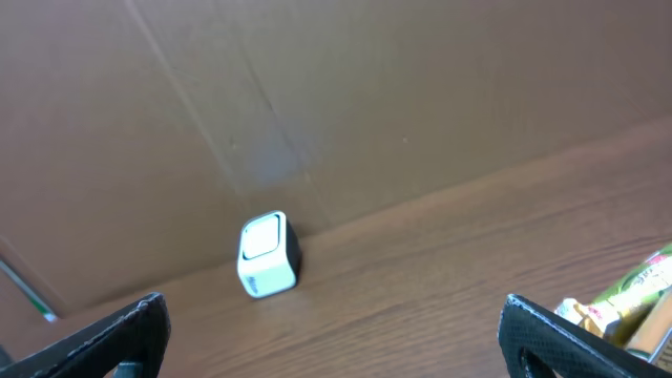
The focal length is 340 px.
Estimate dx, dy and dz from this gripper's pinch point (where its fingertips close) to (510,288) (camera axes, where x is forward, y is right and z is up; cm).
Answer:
(28.2, 19.8, -7.7)

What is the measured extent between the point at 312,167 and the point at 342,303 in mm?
275

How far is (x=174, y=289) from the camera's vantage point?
75.2 centimetres

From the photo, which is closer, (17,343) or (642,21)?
(642,21)

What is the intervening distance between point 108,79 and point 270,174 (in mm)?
343

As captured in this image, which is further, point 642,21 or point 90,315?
point 90,315

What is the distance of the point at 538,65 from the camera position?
540 mm

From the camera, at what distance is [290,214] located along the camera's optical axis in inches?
27.70

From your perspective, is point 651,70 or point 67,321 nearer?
point 651,70

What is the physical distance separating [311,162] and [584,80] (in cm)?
47.5

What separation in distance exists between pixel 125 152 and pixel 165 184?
9.8 cm

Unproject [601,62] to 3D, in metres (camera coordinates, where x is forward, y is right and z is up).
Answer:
(0.529, 0.421, 0.196)

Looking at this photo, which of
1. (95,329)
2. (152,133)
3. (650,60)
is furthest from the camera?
(152,133)

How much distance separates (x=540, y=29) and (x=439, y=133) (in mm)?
214

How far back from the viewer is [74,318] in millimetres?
849

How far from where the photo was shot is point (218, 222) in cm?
73.1

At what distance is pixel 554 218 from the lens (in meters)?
0.445

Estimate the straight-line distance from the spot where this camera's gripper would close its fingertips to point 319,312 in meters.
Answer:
0.409

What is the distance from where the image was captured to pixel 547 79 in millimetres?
547

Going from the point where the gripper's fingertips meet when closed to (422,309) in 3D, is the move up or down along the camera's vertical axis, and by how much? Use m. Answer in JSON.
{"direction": "down", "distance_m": 0.110}

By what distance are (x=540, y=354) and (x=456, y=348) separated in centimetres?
30.2

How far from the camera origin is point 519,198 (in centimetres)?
51.4

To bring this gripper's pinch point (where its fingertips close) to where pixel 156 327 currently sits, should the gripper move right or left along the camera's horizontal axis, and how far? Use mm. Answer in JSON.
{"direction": "left", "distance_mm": 46}

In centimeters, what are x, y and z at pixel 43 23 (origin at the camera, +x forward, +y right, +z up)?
(59.1, -50.6, 28.7)

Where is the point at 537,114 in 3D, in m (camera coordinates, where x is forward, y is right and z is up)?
(0.572, 0.345, 0.123)

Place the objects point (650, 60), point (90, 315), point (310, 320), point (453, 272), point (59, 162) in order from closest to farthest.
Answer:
point (453, 272), point (310, 320), point (650, 60), point (59, 162), point (90, 315)

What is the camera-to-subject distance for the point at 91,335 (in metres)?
0.068
